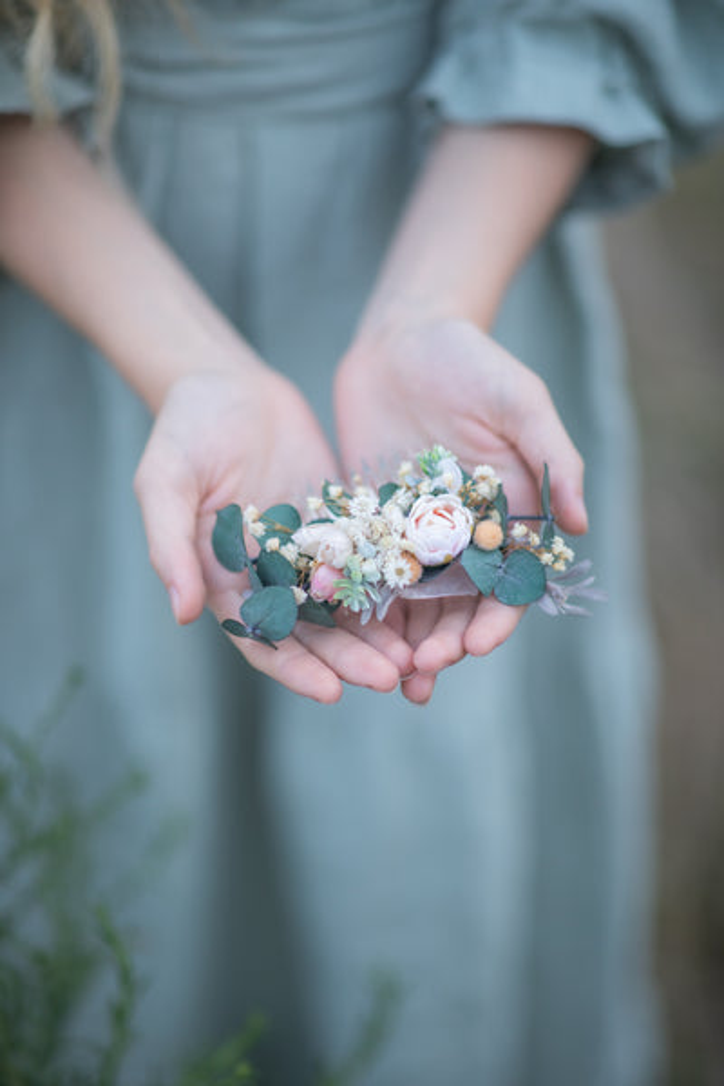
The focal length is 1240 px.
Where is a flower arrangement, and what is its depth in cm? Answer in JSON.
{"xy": [397, 551], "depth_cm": 42.0}
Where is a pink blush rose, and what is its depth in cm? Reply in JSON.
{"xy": [438, 529], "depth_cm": 41.4}
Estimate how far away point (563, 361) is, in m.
0.610
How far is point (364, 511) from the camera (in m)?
0.429
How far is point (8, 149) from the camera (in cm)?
49.9
